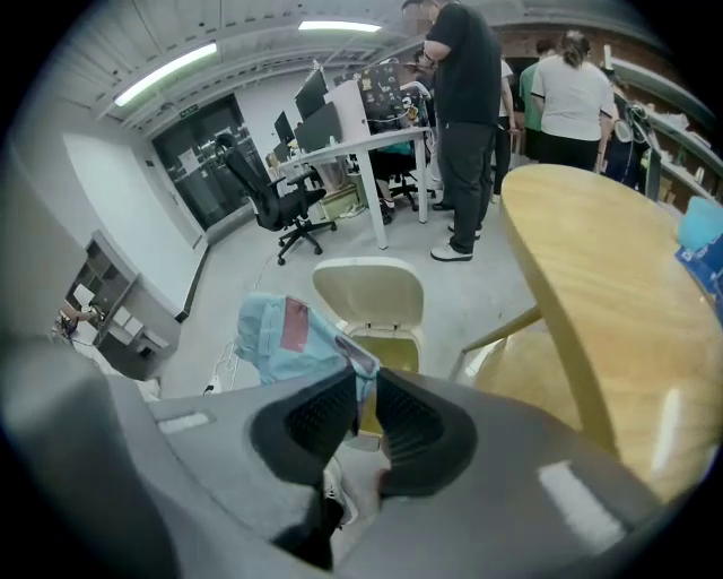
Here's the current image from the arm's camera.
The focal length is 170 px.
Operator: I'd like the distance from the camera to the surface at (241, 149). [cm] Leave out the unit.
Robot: 253
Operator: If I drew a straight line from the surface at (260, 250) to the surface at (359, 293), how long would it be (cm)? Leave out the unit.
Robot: 209
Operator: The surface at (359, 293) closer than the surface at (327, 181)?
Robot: yes
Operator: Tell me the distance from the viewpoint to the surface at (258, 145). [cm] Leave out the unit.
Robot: 266
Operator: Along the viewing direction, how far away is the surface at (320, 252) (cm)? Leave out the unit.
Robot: 144
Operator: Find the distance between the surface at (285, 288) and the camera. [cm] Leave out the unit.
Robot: 124
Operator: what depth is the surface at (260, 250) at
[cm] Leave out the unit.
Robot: 187
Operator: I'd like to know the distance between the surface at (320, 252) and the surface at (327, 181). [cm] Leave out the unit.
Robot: 91
